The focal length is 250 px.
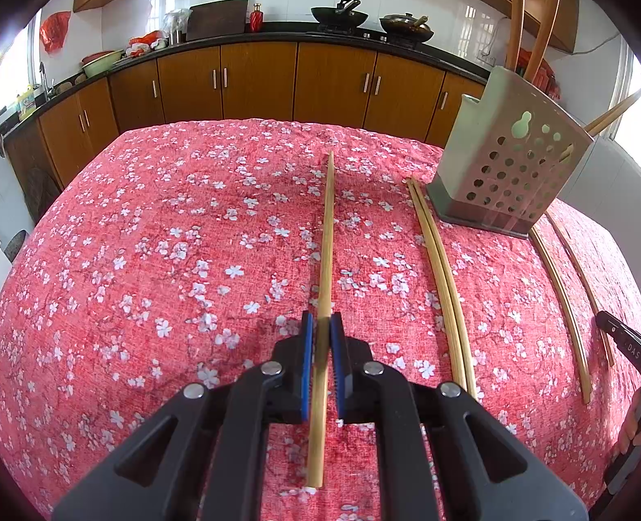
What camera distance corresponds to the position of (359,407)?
0.07 meters

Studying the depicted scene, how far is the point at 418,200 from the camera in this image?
0.690 feet

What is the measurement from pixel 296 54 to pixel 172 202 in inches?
46.03

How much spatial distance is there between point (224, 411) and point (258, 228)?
0.419 ft

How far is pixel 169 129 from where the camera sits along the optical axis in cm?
27.3

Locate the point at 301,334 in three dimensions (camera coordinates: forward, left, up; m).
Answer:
(0.099, 0.008, -0.030)

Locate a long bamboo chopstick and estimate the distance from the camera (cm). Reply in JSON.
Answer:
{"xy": [327, 246], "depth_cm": 16.0}

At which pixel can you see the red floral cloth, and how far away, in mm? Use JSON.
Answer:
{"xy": [157, 259], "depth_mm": 144}

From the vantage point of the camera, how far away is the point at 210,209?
0.18m

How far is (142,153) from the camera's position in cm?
23.0

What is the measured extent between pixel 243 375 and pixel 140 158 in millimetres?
288

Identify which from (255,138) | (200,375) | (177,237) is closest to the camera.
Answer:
(200,375)

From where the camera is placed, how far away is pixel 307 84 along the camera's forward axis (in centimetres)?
102.0

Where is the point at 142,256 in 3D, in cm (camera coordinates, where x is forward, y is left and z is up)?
(14.3, 12.5, 0.3)

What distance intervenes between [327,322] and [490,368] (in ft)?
0.36

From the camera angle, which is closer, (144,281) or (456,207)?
(144,281)

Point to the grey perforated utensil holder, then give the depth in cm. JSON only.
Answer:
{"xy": [512, 169], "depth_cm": 15.2}

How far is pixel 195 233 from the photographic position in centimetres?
16.2

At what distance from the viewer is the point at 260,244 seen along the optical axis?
16.1cm

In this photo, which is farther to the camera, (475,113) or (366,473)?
(475,113)
